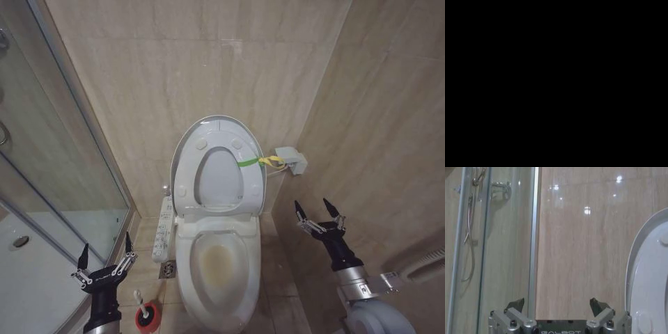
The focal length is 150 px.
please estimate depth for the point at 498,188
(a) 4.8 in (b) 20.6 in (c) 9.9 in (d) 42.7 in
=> b
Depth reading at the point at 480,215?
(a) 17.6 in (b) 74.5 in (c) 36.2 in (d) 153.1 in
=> a
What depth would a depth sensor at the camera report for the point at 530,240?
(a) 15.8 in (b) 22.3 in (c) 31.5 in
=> c
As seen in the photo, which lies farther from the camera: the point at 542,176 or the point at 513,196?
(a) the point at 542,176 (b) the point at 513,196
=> a
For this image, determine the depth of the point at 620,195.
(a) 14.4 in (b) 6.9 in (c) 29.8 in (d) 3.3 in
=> c
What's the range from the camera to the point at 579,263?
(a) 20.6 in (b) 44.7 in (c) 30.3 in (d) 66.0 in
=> c
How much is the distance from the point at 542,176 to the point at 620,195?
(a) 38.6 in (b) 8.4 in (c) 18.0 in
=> c
